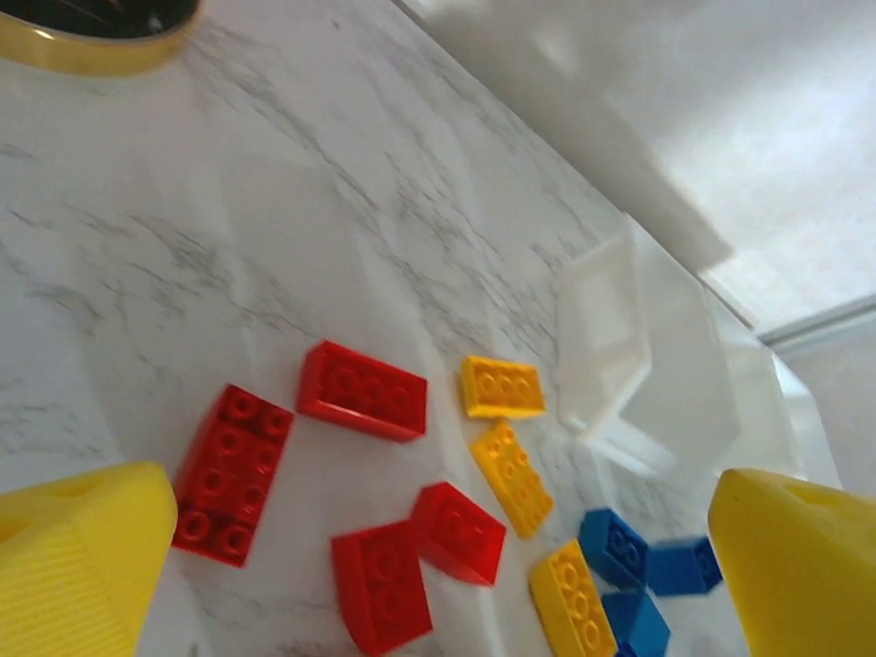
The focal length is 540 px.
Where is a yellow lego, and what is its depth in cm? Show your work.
Position in the image: (503, 461)
Edges: (487, 432), (539, 525)
Apparent size = sqrt((539 - 487)**2 + (525 - 432)**2) = 107 px
True size ~ 6.3 cm
Depth = focal length * true size / apparent size = 540 * 6.3 / 107 = 31.8 cm
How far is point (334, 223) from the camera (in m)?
0.317
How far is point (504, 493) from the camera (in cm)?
31.2
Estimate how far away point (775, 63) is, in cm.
50.4
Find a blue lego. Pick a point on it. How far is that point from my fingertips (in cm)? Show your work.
Where the fingertips would meet: pixel (441, 493), depth ~ 9.5 cm
Blue lego: pixel (616, 550), depth ~ 33.8 cm
Ahead = object depth - fingertip depth = 33.8 - 9.5 = 24.3 cm
Right of the fingertips ~ 11.4 cm
Down from the fingertips ~ 11.3 cm
Distance = sqrt(ahead**2 + right**2 + down**2) = sqrt(24.3**2 + 11.4**2 + 11.3**2) = 29.1 cm
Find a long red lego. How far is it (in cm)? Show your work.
Position in the image: (229, 468)
Edges: (200, 553), (253, 395)
Apparent size = sqrt((253 - 200)**2 + (553 - 395)**2) = 167 px
True size ~ 6.0 cm
Depth = focal length * true size / apparent size = 540 * 6.0 / 167 = 19.4 cm
